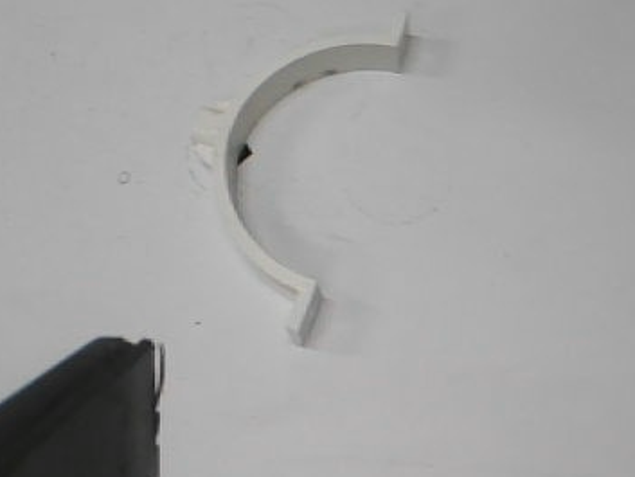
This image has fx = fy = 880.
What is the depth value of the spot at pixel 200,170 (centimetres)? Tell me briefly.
38.7 cm, roughly.

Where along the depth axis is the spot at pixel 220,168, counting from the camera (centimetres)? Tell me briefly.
Looks like 36.3 cm.

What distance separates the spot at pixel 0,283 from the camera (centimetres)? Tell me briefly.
Around 37.5 cm.

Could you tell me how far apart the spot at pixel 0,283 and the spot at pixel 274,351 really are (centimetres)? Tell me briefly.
Around 11.5 cm.

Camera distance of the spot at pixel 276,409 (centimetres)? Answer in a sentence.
I'd estimate 34.2 cm.

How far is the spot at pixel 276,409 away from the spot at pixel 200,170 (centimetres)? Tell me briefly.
Best guess: 11.0 cm.

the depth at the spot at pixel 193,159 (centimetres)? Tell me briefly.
38.9 cm or so.

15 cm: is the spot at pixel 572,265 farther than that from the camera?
Yes.

